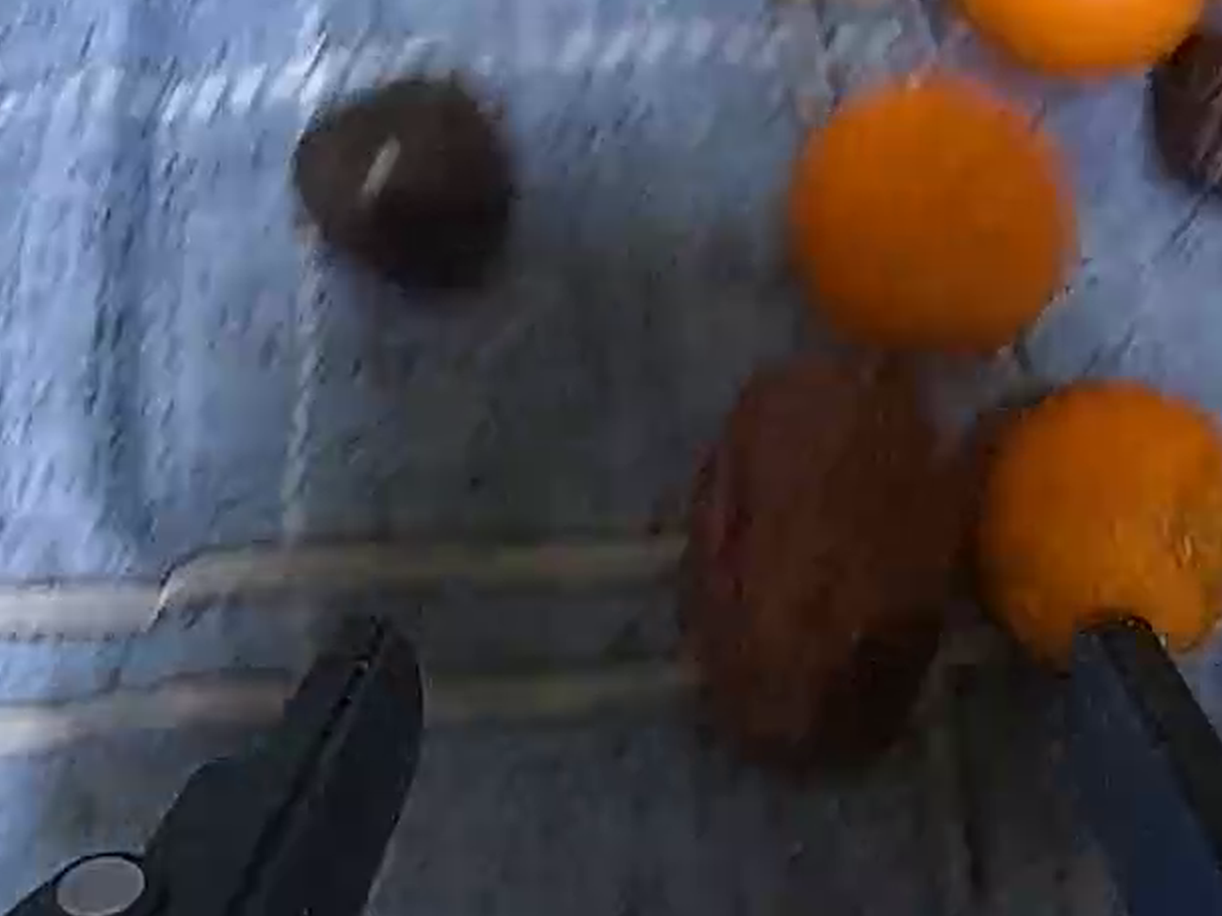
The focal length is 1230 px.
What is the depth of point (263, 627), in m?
0.128
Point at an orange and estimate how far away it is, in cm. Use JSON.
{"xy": [1109, 511], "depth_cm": 12.0}
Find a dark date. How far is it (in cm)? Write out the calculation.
Location: (811, 551)
Opposite edges: (789, 768), (859, 346)
Span in the image = √((859 − 789)² + (768 − 346)²) = 428 px
Physical span ≈ 4.4 cm
Depth = focal length × physical span / span in the image = 1230 × 4.4 / 428 = 12.6 cm
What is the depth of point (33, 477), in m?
0.131
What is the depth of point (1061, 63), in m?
0.160
